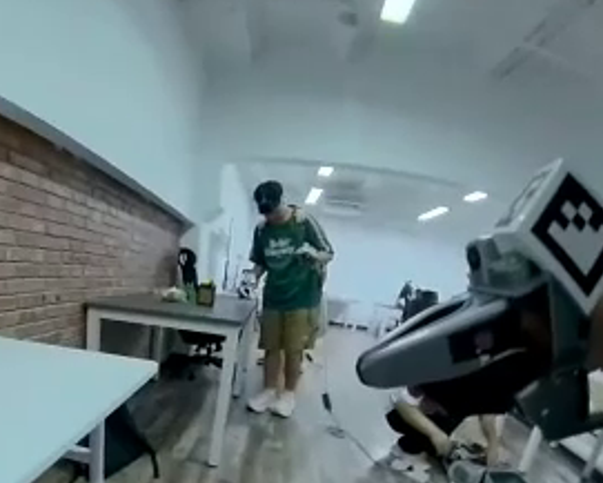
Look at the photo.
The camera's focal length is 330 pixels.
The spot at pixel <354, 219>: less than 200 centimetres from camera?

No

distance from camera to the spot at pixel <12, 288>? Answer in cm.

About 89.6 centimetres

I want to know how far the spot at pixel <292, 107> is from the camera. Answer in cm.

About 345.2 centimetres

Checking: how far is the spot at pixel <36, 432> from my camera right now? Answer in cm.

About 22.9 centimetres

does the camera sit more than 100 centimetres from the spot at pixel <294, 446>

Yes

